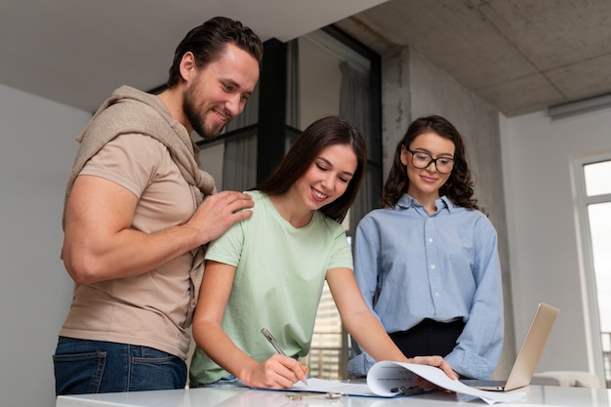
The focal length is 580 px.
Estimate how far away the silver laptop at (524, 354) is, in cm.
120.0
